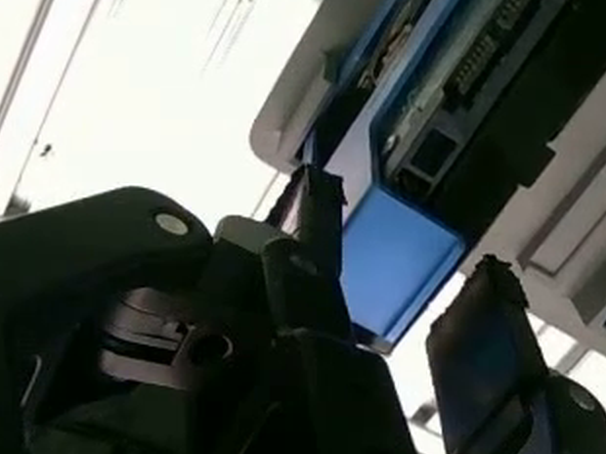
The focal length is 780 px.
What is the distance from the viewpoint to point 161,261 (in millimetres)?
101

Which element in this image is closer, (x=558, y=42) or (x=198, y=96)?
(x=558, y=42)

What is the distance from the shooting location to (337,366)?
0.291 ft

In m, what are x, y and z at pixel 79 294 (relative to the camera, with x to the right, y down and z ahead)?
(-0.025, 0.008, 0.089)

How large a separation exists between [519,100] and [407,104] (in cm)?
2.6

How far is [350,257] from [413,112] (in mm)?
31

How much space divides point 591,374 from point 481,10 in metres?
0.248

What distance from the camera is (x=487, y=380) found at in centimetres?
12.7

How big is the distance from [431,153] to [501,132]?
1.3 centimetres

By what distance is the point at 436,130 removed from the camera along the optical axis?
14.2cm

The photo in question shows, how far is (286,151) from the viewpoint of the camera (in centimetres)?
29.5

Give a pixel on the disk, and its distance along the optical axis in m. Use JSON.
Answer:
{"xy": [546, 16], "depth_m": 0.134}

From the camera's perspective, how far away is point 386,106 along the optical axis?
0.549 ft

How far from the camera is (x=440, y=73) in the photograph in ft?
0.483

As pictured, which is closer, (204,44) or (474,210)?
(474,210)

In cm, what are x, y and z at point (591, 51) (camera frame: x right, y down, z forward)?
(5.0, -3.0, 13.5)

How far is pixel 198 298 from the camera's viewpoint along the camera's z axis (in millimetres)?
104

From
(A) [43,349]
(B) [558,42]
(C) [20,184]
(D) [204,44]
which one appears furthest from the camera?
(C) [20,184]
